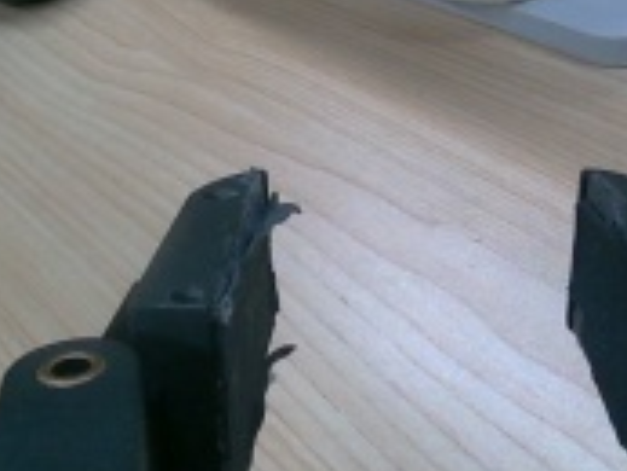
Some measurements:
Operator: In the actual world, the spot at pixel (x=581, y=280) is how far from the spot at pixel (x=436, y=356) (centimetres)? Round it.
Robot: My estimate is 11 cm.
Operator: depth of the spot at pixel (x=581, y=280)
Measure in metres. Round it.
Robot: Somewhere near 0.10 m.
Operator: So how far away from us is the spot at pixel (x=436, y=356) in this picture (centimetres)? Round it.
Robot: It's roughly 21 cm from the lens.
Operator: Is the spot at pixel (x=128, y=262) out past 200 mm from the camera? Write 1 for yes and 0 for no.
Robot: 1
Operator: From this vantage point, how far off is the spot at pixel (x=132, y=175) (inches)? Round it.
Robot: It's 11 in away.
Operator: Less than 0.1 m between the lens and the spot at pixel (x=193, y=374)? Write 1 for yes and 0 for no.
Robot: 1
